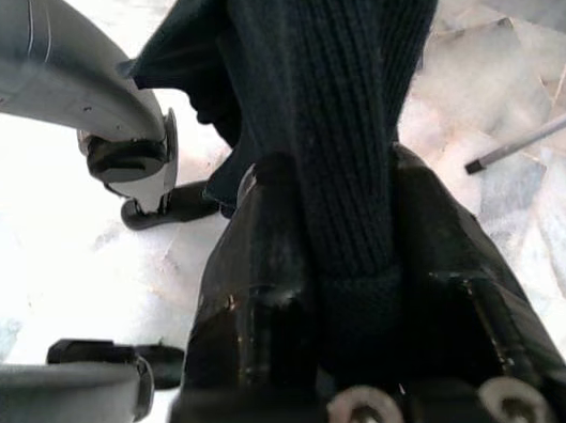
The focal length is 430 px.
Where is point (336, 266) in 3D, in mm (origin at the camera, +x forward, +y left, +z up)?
(62, -8, -8)

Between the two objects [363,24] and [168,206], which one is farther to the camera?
[168,206]

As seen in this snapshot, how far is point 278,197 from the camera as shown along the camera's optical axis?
69 mm

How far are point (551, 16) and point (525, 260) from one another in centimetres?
56.2

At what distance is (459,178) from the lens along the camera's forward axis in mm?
820

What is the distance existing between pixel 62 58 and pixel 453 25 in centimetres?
85.2

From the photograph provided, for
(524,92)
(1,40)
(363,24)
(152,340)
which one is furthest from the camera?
(524,92)

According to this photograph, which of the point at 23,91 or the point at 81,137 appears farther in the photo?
the point at 81,137

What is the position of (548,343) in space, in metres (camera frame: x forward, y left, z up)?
(0.068, -0.043, -0.021)

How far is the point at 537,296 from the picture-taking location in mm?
766

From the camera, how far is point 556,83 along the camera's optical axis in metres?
0.88

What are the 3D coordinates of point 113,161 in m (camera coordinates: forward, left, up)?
(0.429, 0.167, 0.049)

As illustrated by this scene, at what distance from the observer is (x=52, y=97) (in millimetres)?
315

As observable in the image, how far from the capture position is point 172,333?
71.8 cm

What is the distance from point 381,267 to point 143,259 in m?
0.73

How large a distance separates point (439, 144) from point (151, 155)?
596 millimetres

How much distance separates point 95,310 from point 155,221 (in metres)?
0.17

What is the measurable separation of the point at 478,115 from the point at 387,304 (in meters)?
0.90

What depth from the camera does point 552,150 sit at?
0.84 metres

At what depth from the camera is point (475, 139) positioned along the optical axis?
33.09 inches

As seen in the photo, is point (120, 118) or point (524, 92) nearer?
point (120, 118)

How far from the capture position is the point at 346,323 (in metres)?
0.06

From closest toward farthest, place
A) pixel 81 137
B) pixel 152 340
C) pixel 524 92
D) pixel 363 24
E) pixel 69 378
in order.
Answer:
1. pixel 363 24
2. pixel 69 378
3. pixel 81 137
4. pixel 152 340
5. pixel 524 92
